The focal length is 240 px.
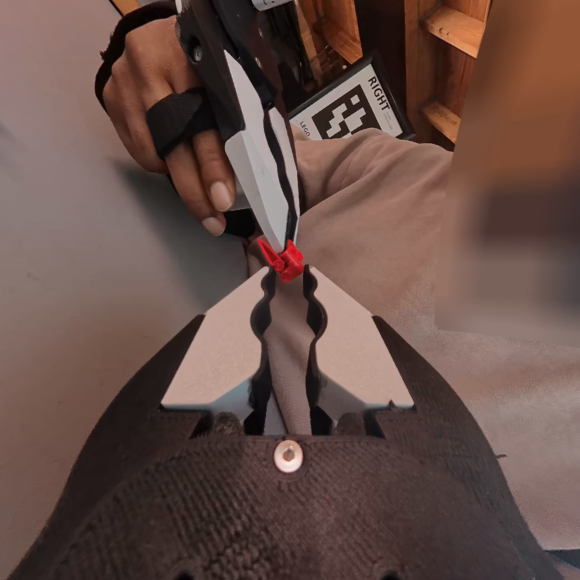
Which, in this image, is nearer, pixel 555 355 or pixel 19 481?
pixel 19 481

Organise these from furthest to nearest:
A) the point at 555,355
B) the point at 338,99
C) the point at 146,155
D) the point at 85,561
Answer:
1. the point at 338,99
2. the point at 555,355
3. the point at 146,155
4. the point at 85,561

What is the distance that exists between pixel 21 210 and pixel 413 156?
1.247ft

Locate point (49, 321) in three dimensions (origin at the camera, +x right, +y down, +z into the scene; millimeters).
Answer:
(-100, 13, 101)

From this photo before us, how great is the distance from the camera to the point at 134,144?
15.9 cm

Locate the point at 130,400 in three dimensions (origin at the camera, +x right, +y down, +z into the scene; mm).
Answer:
(-42, 29, 64)

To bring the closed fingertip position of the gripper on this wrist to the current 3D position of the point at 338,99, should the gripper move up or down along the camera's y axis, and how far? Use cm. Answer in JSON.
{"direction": "up", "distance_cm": 51.7}

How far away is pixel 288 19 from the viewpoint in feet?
15.60

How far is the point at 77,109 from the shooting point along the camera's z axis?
18.1 centimetres

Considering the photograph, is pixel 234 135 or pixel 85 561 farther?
pixel 234 135

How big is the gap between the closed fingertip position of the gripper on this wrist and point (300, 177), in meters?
0.27

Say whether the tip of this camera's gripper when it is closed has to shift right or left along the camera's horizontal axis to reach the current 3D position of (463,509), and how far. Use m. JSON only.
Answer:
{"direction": "right", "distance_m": 0.031}

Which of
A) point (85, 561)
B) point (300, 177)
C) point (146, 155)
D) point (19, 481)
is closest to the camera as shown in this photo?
point (85, 561)

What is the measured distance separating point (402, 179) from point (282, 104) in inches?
7.98

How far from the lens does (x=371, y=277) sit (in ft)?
0.83

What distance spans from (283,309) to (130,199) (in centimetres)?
16.8

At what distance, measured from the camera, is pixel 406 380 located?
0.07 meters

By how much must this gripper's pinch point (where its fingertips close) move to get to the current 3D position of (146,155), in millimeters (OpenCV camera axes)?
(-92, -72, 3)

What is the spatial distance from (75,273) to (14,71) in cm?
14.0

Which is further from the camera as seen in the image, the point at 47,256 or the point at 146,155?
the point at 146,155

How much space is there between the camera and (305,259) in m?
0.30

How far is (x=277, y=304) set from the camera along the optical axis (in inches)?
10.84

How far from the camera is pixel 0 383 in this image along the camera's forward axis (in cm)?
8.1

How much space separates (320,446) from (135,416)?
0.05 meters

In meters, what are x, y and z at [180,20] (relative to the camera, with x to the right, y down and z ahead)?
(-0.049, -0.121, 0.109)

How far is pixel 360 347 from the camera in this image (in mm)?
81

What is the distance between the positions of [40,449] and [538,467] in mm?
282
